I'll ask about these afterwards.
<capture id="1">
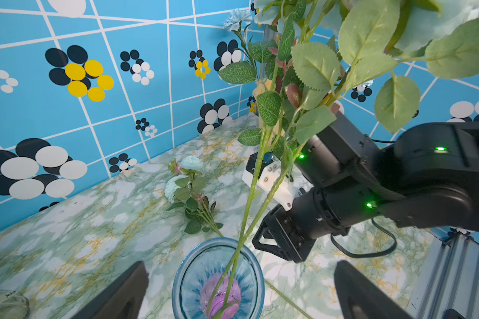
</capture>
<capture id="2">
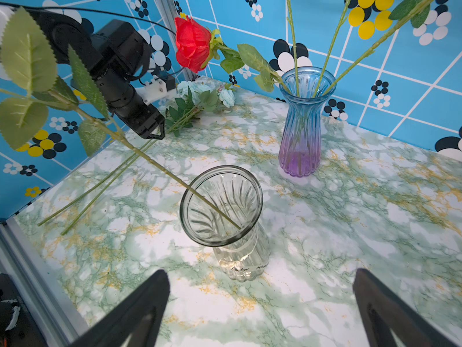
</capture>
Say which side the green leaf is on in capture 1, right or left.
right
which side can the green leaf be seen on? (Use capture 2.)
left
